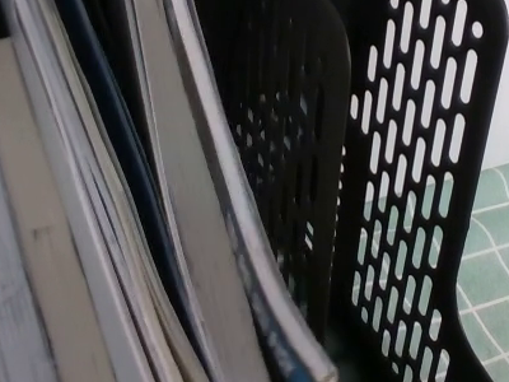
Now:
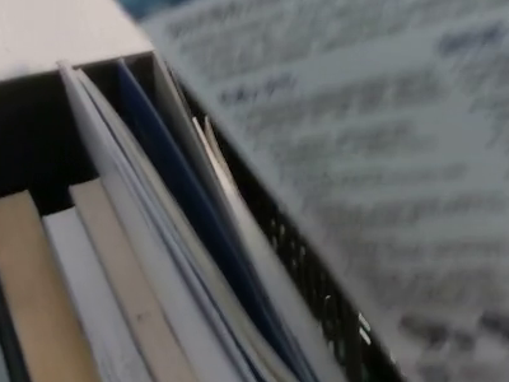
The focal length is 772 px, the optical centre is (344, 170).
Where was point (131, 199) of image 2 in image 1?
[39, 70]
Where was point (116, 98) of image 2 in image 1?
out of view
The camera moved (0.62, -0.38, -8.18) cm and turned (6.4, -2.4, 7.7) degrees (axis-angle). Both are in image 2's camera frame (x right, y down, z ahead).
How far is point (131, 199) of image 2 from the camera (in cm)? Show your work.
Same point in image 1: (39, 70)
Lens distortion: small
With the camera's turn undone = (39, 70) rotated by (-6.4, 2.4, -7.7) degrees = (73, 196)
Parallax in x = 73 - 131 = -58 px
Pixels from centre = 73 - 344 = -271 px
Depth = (focal length × move right - pixels from centre × move ahead) / parallax = (772 × 0.62 - (-271) × (-8.18)) / (-58) = (478.64 - 2216.78) / (-58) = -1738.14 / (-58) = 30.0 cm
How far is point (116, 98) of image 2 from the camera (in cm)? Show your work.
Same point in image 1: out of view, so can't triangulate
Estimated depth ≈ 36.3 cm
